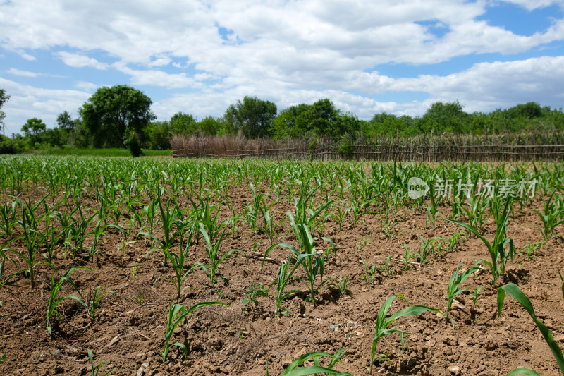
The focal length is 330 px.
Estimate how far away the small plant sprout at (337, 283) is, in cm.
207.2
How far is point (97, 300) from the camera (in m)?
1.847
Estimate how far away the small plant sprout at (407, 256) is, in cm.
244.7
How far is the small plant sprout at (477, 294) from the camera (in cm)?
186.9
